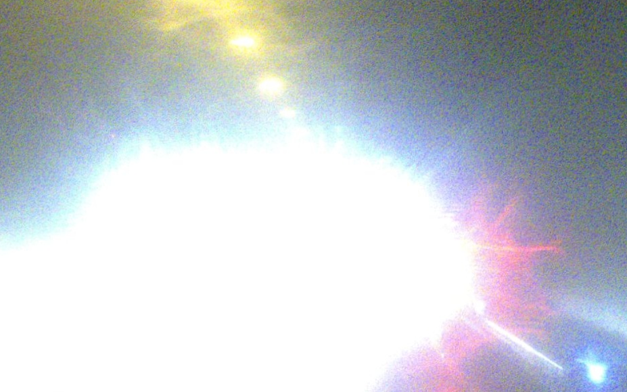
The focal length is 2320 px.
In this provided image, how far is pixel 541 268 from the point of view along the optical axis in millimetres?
27423

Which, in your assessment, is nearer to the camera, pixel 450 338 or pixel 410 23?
pixel 450 338

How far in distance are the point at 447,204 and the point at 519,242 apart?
98 centimetres

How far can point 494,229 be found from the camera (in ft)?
90.0

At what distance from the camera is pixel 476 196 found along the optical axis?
90.8ft

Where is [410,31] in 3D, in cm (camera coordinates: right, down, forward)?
(170, -285, 4051)

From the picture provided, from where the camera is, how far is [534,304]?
90.5 feet

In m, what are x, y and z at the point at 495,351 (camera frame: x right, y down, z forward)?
(2.16, 1.83, 27.45)

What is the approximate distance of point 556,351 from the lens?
89.5 ft

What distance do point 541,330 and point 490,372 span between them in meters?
0.79

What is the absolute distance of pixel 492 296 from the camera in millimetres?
27720

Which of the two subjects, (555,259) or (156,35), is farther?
(156,35)

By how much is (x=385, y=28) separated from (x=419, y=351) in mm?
13893

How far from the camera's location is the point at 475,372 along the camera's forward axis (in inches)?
1079

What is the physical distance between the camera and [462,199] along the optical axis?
27.6 metres

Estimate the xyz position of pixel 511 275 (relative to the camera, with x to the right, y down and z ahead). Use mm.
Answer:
(2345, 938, 27444)

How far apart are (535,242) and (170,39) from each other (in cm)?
1451

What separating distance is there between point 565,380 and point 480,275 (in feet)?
9.15

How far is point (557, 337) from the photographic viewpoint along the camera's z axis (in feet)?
89.3

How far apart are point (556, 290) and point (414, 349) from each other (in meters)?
1.82
